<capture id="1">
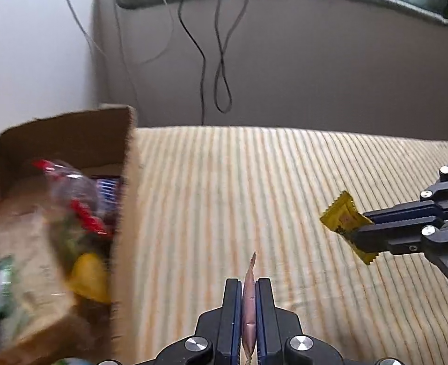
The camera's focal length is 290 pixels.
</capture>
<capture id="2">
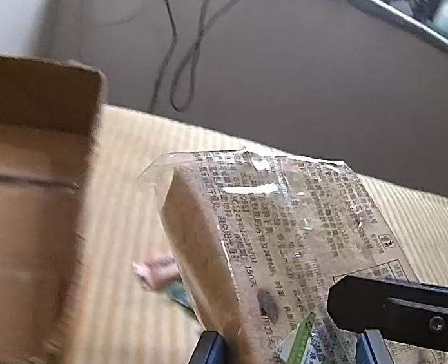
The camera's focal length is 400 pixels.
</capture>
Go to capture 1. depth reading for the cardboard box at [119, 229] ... 141 mm.
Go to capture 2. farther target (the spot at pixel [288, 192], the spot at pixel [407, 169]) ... The spot at pixel [407, 169].
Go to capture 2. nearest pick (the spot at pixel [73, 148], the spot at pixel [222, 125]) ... The spot at pixel [73, 148].
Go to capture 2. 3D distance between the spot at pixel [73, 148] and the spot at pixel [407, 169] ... 740 mm.
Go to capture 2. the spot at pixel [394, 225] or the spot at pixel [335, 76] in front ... The spot at pixel [394, 225].
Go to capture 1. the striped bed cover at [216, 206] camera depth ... 241 mm.
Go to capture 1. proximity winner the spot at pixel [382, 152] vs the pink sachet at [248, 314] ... The pink sachet at [248, 314].
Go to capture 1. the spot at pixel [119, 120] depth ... 252 mm.
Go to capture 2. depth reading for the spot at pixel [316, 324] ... 116 mm.
